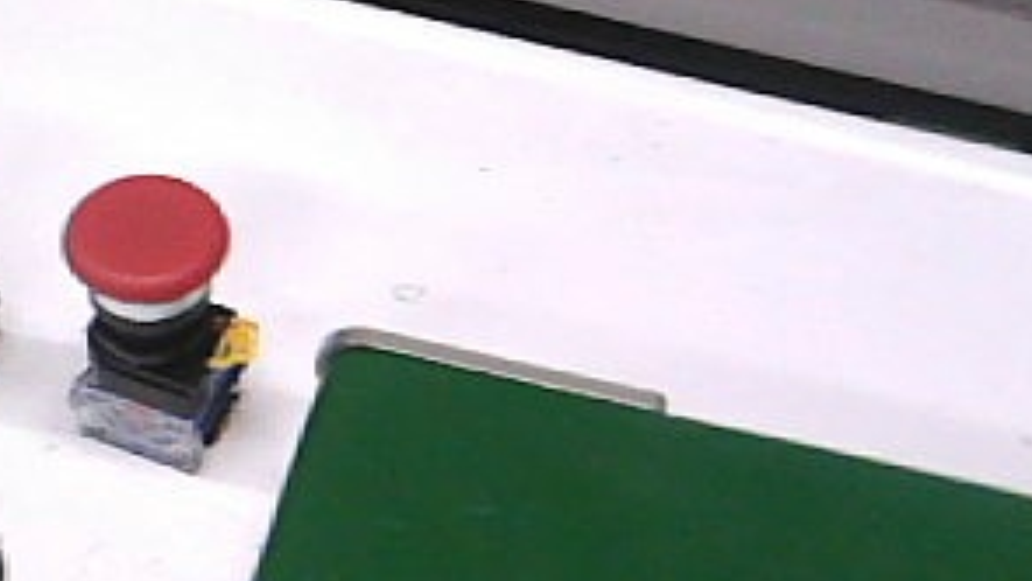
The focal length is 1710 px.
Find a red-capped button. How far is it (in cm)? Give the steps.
Position in the image: (148, 239)
Opposite edges: (64, 239), (229, 239)
Span in the image = 229 - 64 = 165 px
Physical span ≈ 3.7 cm
Distance = focal length · physical span / span in the image = 1710 · 3.7 / 165 = 38.3 cm
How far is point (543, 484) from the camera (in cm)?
37.6
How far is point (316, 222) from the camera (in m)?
0.506
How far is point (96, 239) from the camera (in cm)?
39.7
